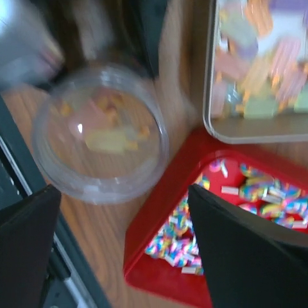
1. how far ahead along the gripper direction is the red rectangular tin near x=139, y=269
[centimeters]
0.6 cm in the pointing direction.
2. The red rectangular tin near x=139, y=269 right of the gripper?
Yes
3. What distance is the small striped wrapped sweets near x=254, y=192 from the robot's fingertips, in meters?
Around 0.175 m to the small striped wrapped sweets near x=254, y=192.
